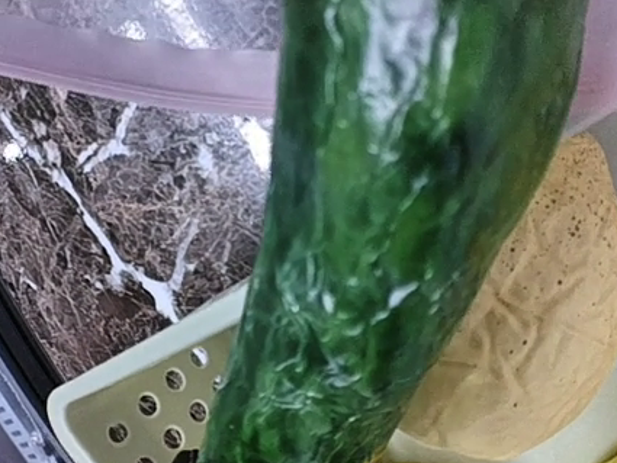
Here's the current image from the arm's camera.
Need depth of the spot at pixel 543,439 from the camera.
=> 9.6 cm
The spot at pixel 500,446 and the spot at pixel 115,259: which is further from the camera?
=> the spot at pixel 115,259
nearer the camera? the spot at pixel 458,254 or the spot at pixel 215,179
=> the spot at pixel 458,254
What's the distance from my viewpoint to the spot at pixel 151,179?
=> 19.1 cm
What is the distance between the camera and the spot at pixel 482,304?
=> 9.0 cm
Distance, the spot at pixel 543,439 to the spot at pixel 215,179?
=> 13.8 cm
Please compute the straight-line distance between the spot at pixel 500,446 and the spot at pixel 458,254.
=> 6.8 cm
